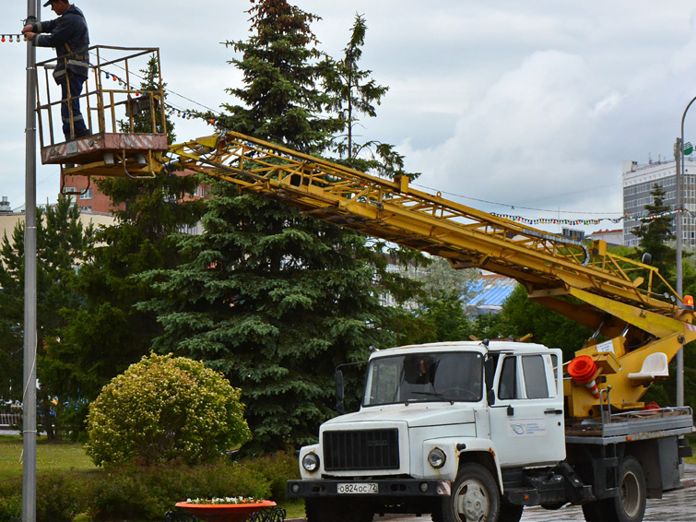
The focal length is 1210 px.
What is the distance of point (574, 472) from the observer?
1754 cm

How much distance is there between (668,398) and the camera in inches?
1922

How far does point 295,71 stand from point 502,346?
15422mm

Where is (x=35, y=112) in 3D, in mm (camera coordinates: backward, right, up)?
(-16322, -4248, 2023)

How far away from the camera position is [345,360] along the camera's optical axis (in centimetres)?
2950

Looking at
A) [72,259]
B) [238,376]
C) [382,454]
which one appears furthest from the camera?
[72,259]

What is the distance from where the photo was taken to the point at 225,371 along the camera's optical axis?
27776 mm

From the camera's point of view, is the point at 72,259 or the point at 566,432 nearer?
the point at 566,432

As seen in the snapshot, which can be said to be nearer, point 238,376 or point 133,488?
point 133,488

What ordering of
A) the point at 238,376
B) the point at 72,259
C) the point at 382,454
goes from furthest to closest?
the point at 72,259
the point at 238,376
the point at 382,454

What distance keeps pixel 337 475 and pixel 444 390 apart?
1.86 meters

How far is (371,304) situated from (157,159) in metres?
14.1

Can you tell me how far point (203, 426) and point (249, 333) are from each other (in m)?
6.59

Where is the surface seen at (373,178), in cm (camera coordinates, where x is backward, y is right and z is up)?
(-1787, 38, 122)

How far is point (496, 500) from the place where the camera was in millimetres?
16081

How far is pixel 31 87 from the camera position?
53.5ft

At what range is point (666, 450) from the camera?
19.2 meters

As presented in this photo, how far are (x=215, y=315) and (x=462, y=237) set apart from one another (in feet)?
38.3

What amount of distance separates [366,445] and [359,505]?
106 cm

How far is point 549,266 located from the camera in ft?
63.0

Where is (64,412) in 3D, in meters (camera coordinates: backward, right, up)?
(-36.45, -8.53, -4.57)

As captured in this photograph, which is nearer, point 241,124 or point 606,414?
point 606,414

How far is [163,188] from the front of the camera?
36339mm
